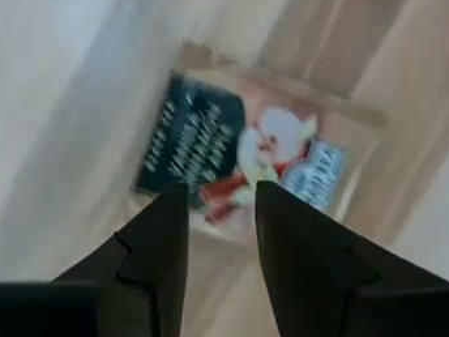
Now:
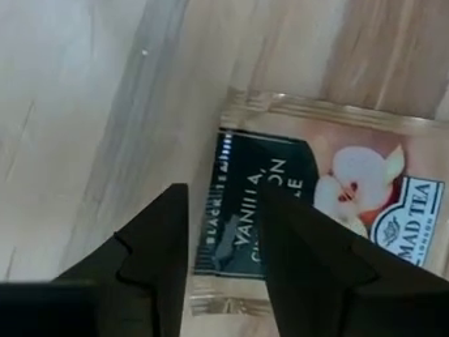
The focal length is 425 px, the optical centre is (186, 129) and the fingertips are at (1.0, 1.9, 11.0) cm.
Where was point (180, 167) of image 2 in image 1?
[137, 101]
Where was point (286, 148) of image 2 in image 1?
[224, 99]
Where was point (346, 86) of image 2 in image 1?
[280, 60]
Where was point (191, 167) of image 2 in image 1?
[146, 101]
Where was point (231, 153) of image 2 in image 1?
[179, 96]
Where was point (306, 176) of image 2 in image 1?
[235, 124]
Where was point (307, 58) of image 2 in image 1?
[252, 31]
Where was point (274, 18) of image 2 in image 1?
out of view
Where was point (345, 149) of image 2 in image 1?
[270, 108]
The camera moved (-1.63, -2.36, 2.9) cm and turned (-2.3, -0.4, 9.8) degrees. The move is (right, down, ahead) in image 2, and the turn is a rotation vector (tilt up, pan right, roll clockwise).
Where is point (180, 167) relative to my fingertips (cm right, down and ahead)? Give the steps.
Same point in image 1: (137, 101)
Lens distortion: small
Without the rotation = (137, 101) rotated by (2.3, 0.4, -9.8) degrees = (134, 92)
Parallax in y = 92 - 167 = -75 px
Pixels from centre = 92 - 129 = -37 px
Depth = (focal length * move down - pixels from centre * move ahead) / parallax = (425 * (-2.36) - (-37) * 2.9) / (-75) = (-1003 - (-107.3)) / (-75) = -895.7 / (-75) = 11.9 cm
Right of the camera = (x - centre x) * depth / focal length = (180 - 186) * 11.9 / 425 = -0.2 cm
Down from the camera = (y - centre y) * depth / focal length = (167 - 129) * 11.9 / 425 = 1.1 cm
From the fingertips = (right, down, depth) - fingertips = (-0.2, 1.1, 11.9) - (1.0, 1.9, 11.0) = (-1.2, -0.8, 0.9) cm
Between the fingers? maybe
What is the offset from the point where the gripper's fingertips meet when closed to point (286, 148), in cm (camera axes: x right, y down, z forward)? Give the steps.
Same point in image 1: (224, 99)
Lens distortion: small
Without the rotation = (224, 99) rotated by (2.3, 0.4, -9.8) degrees = (220, 76)
Parallax in y = 76 - 148 = -72 px
Pixels from centre = 76 - 129 = -53 px
Depth = (focal length * move down - pixels from centre * move ahead) / parallax = (425 * (-2.36) - (-53) * 2.9) / (-72) = (-1003 - (-153.7)) / (-72) = -849.3 / (-72) = 11.8 cm
Right of the camera = (x - centre x) * depth / focal length = (286 - 186) * 11.8 / 425 = 2.8 cm
Down from the camera = (y - centre y) * depth / focal length = (148 - 129) * 11.8 / 425 = 0.5 cm
From the fingertips = (right, down, depth) - fingertips = (2.8, 0.5, 11.8) - (1.0, 1.9, 11.0) = (1.8, -1.4, 0.8) cm
Between the fingers? maybe
